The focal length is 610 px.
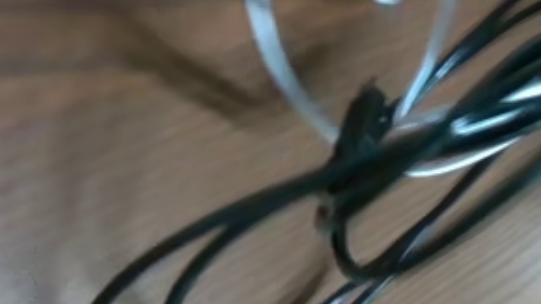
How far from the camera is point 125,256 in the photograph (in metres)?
0.211

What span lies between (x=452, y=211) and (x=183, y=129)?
0.141 meters

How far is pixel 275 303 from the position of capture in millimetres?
238

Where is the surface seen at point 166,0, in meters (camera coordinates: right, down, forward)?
(-0.033, -0.050, 0.223)

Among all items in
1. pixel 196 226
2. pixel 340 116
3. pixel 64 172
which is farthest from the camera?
pixel 340 116

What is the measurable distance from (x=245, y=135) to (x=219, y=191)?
0.076ft

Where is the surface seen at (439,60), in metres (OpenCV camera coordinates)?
(0.081, -0.044, 0.288)

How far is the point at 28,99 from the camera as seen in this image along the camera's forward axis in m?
0.201

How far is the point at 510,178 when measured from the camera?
31.0cm

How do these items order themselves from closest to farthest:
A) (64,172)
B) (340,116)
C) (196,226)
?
(64,172) → (196,226) → (340,116)

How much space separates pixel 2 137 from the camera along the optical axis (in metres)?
0.196

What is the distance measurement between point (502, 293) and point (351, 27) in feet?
0.540

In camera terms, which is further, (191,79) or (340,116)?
(340,116)

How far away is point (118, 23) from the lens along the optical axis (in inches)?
8.46

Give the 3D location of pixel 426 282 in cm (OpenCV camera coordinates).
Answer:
(7.4, 6.2, 28.0)

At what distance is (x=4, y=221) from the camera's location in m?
0.195

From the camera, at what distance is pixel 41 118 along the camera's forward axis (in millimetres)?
202

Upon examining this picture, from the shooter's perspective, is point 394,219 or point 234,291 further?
point 394,219

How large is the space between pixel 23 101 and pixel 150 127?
37mm

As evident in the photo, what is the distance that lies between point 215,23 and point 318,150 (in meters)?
0.062

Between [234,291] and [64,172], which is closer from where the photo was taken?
[64,172]

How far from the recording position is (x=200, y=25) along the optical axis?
0.750 feet

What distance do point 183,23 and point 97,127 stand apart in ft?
0.154
